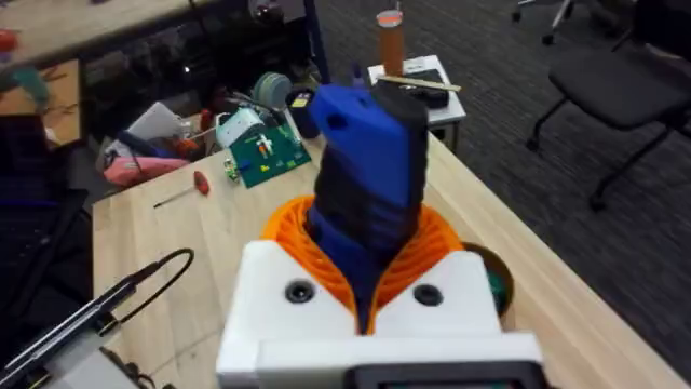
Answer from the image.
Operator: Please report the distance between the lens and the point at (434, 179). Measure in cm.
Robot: Roughly 82.7 centimetres from the viewpoint.
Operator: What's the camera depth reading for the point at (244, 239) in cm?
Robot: 79.6 centimetres or so.
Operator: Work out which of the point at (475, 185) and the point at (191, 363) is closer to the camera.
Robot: The point at (191, 363) is closest.
